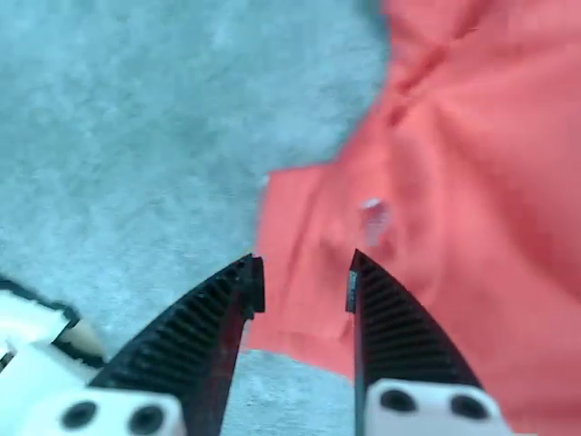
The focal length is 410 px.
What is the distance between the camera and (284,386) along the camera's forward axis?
24.1 centimetres

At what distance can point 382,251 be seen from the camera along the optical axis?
6.62 inches

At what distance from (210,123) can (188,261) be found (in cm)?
7.4

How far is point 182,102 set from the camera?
148mm

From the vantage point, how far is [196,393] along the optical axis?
82mm

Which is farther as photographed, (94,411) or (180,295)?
(180,295)

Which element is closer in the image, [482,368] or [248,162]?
[248,162]

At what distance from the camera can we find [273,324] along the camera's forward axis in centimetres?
21.0

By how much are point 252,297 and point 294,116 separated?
0.206ft

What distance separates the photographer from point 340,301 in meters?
0.19

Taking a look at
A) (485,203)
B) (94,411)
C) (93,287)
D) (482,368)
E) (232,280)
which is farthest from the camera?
(93,287)

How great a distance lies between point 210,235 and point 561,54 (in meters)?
0.14

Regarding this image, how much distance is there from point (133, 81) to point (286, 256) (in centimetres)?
9.2

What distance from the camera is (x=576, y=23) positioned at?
0.366ft

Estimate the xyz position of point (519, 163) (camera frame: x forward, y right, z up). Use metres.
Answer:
(0.137, 0.078, 0.016)

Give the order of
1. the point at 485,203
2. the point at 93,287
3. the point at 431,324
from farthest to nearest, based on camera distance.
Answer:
the point at 93,287, the point at 485,203, the point at 431,324

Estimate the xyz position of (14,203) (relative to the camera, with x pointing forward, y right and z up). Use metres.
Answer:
(0.197, -0.128, 0.004)

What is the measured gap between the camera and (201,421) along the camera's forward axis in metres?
0.08

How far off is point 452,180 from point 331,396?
0.496 feet

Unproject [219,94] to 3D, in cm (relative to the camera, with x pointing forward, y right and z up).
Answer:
(14.4, -2.3, 4.1)

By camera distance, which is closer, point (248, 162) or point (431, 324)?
point (431, 324)

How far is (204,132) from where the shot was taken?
0.504 ft

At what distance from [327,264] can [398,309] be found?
0.07 metres
